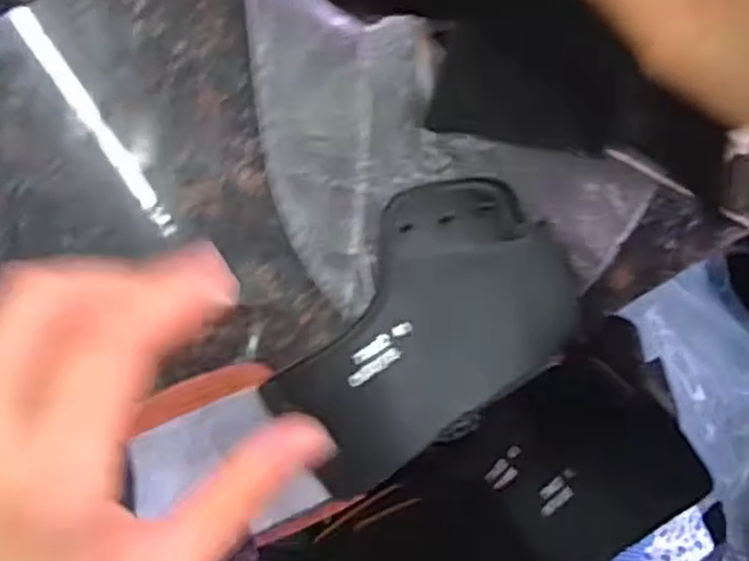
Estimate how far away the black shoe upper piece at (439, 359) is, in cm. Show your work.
Opposite edges: (275, 415), (540, 224)
Real size ≈ 13.2 cm
Apparent size = sqrt((540 - 275)^2 + (415 - 224)^2) = 327 px
Focal length ≈ 770 px
Distance from the camera = focal length * real size / apparent size = 770 * 13.2 / 327 = 31.1 cm
